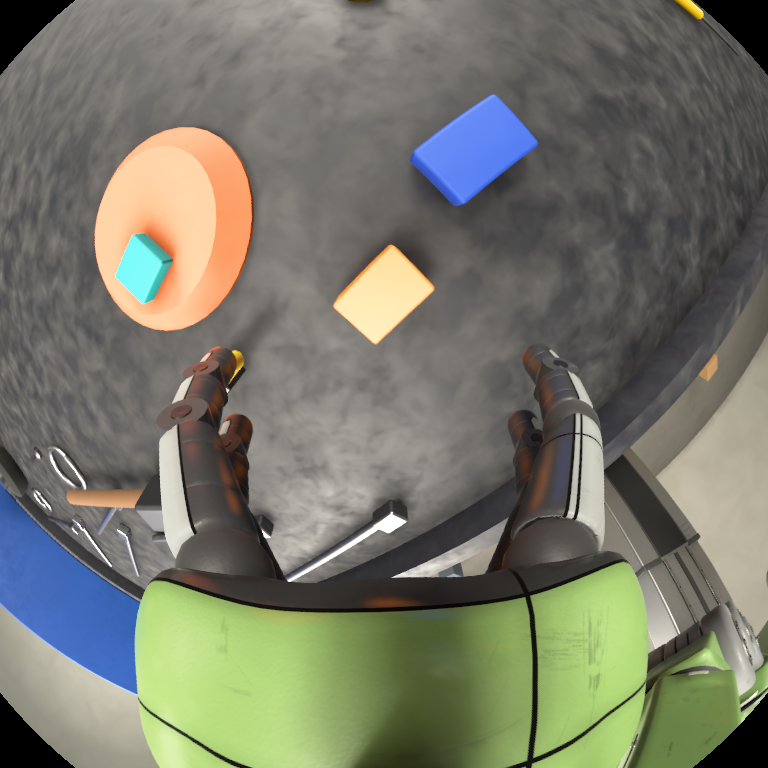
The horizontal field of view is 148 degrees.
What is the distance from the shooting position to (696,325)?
0.250 m

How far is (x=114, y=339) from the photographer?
0.265 metres

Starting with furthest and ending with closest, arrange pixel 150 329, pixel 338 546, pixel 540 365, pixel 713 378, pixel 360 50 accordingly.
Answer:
1. pixel 713 378
2. pixel 338 546
3. pixel 150 329
4. pixel 360 50
5. pixel 540 365

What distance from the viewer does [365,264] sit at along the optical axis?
25.0cm

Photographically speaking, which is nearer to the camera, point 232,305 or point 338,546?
point 232,305

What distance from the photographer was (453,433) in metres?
0.344

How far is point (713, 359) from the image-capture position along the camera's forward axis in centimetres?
106.9

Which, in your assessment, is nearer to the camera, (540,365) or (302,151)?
(540,365)

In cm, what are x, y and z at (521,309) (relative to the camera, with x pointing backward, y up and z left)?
(-27.3, 7.6, -14.0)

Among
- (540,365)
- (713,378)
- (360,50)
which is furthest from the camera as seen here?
(713,378)

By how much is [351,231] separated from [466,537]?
41.0 centimetres

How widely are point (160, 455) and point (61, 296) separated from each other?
455 mm

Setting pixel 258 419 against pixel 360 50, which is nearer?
pixel 360 50

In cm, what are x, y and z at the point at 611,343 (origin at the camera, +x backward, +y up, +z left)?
(-29.2, 5.0, -28.3)

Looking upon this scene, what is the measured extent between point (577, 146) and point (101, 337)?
60.1cm

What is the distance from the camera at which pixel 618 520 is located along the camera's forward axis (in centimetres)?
52.4

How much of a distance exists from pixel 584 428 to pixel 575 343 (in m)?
0.290

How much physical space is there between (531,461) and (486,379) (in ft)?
0.695

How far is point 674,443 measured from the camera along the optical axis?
5.404 feet

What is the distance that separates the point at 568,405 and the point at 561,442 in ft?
0.064

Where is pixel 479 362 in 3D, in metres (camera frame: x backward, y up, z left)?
(-0.300, 0.023, -0.100)

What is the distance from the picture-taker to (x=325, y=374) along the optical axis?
0.301 metres

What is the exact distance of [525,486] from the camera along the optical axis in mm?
96
